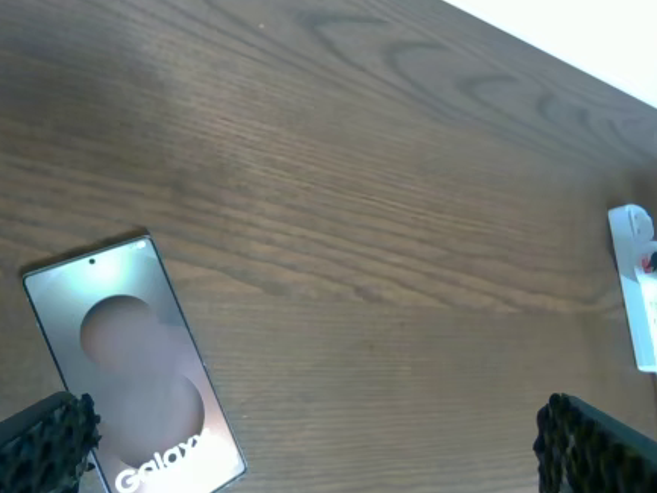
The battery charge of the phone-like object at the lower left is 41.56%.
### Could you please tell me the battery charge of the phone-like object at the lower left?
Its battery charge is 41.56%.

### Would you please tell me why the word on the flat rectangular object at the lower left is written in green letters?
The letters are actually white, not green.

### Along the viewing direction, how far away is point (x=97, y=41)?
33.1cm

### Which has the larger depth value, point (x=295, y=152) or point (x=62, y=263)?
point (x=295, y=152)

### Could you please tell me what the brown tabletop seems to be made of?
Wood, or a wood-look finish

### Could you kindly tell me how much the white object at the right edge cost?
I'm sorry, but I can't tell its price from the photo.

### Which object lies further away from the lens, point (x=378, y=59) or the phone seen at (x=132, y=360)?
point (x=378, y=59)

